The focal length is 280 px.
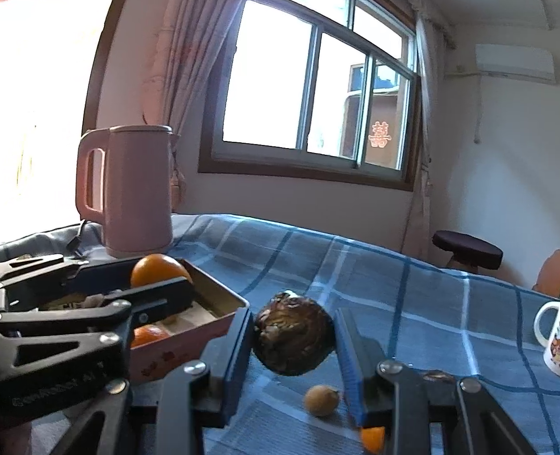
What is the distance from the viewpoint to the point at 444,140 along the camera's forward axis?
221.1 cm

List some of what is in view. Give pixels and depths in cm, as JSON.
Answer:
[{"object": "dark fruit", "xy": [292, 334], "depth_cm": 10.7}]

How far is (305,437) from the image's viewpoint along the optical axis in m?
0.153

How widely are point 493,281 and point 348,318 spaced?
0.389 m

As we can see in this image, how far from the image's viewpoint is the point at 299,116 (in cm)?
154.8

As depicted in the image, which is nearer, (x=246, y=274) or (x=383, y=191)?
(x=246, y=274)

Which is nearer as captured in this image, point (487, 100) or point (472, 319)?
point (472, 319)

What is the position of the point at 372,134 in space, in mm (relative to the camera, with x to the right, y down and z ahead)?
(727, -752, 1995)

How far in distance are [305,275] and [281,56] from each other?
1431 millimetres

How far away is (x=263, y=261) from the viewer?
17.17 inches

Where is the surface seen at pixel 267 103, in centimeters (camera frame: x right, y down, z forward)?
(-7.6, -69.0, 141.0)

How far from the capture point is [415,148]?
216.8 cm

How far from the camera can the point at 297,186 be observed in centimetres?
155.8

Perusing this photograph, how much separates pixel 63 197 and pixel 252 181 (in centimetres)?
94.4

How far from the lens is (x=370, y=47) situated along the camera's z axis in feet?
5.266

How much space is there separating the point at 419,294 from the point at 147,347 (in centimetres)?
35.3

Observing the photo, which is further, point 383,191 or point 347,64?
point 383,191

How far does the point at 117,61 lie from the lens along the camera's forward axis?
2.751 ft
